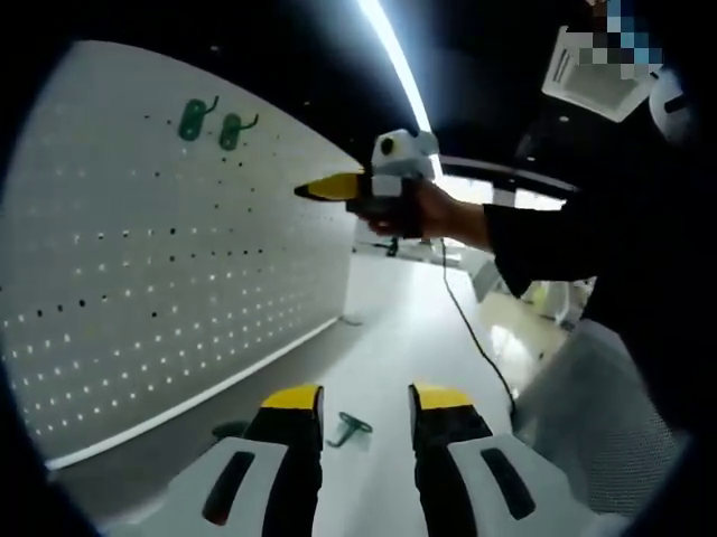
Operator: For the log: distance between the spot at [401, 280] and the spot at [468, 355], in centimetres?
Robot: 72.1 cm
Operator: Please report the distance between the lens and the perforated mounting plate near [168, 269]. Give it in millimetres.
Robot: 170 mm
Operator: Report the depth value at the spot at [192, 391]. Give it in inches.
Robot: 8.0 in
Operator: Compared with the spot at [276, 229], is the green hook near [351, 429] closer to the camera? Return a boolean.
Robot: true
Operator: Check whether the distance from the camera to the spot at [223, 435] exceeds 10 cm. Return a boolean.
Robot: true
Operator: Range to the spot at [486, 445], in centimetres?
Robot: 5.2 cm
